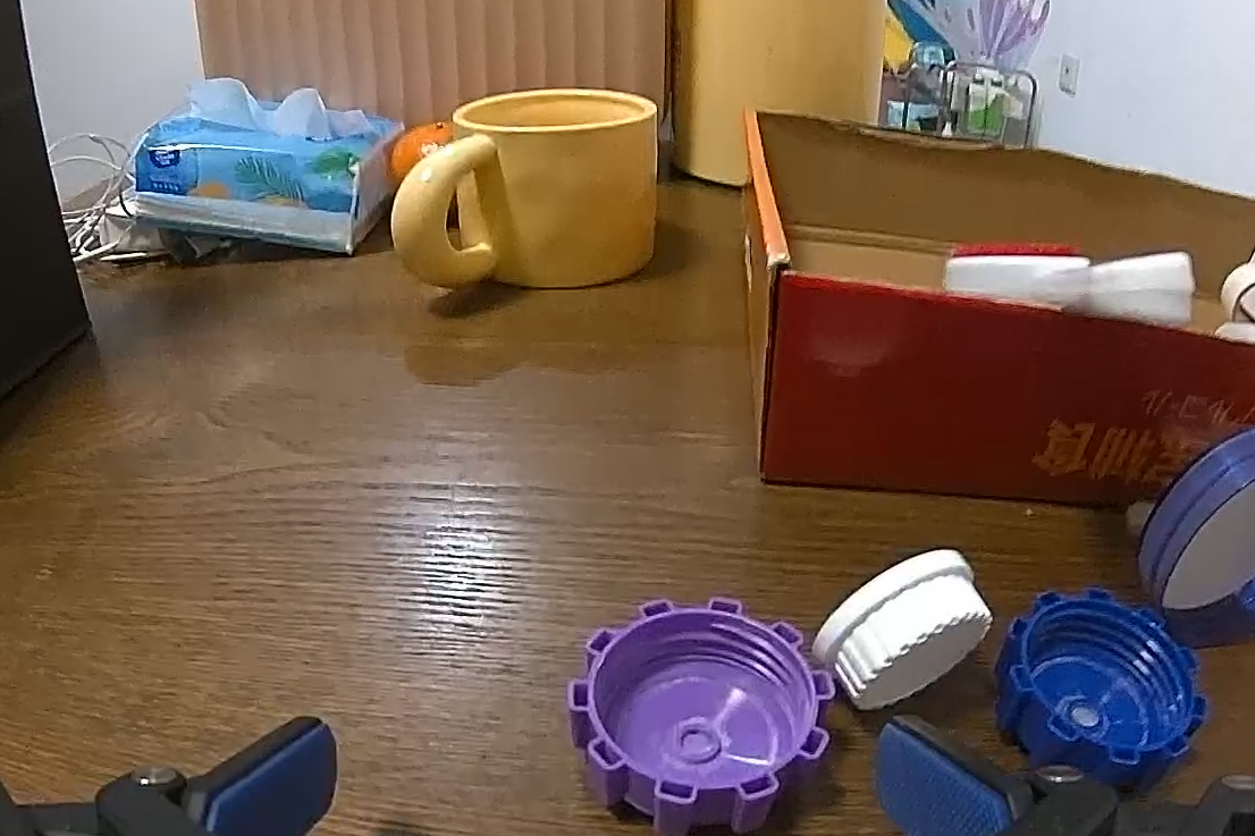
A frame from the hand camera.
<question>Thinking about the actual objects, which is larger, the purple notched plastic cap near x=690, y=709 or the white ribbed plastic cap near x=917, y=617?</question>
<answer>the purple notched plastic cap</answer>
<question>What horizontal direction, left or right, takes the purple notched plastic cap near x=690, y=709 to the white ribbed plastic cap near x=917, y=617 in this picture?</question>
<answer>right</answer>
<question>Does moving the white ribbed plastic cap near x=917, y=617 to where the yellow ceramic mug is mean moving it farther from the camera or closer to the camera?</question>
<answer>farther</answer>
<question>Which side is the yellow ceramic mug on compared to the white ribbed plastic cap near x=917, y=617 in the image, right or left?</question>
<answer>left</answer>
<question>The yellow ceramic mug is the goal: which vertical direction on screen gets the white ribbed plastic cap near x=917, y=617 there?</question>
<answer>up</answer>
<question>Is the yellow ceramic mug positioned nearer to the camera than the purple notched plastic cap near x=690, y=709, or farther away from it? Answer with closer or farther.</question>
<answer>farther</answer>
<question>On screen, relative to the purple notched plastic cap near x=690, y=709, is the yellow ceramic mug up or down?</question>
<answer>up</answer>
